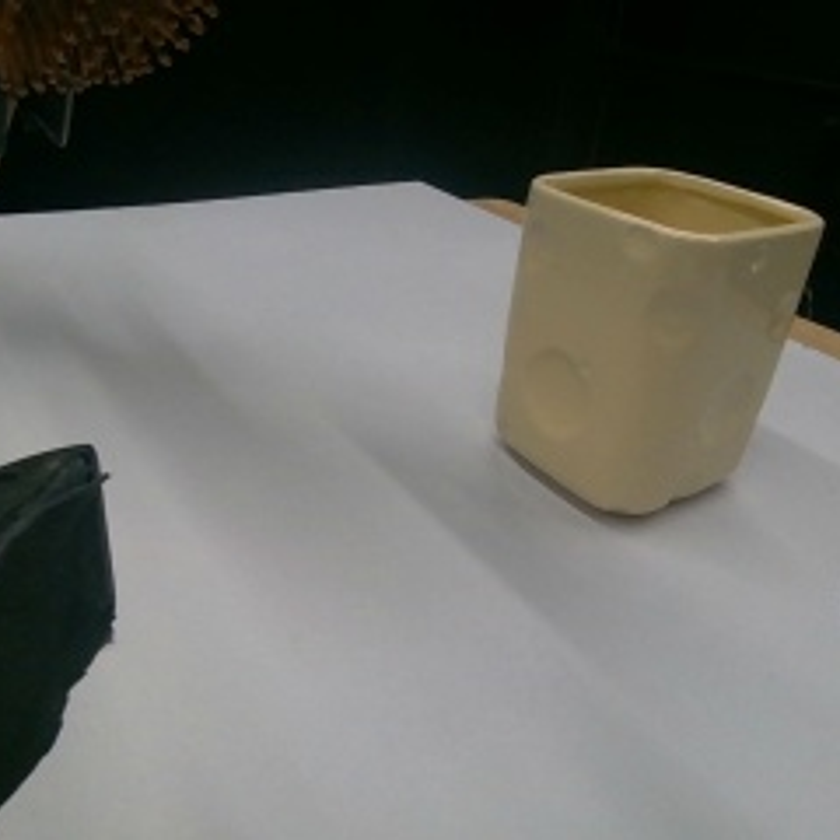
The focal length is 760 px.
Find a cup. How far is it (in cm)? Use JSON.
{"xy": [663, 267], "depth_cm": 22.9}
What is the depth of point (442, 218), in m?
0.618
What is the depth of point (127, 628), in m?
0.223
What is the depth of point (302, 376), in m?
0.368
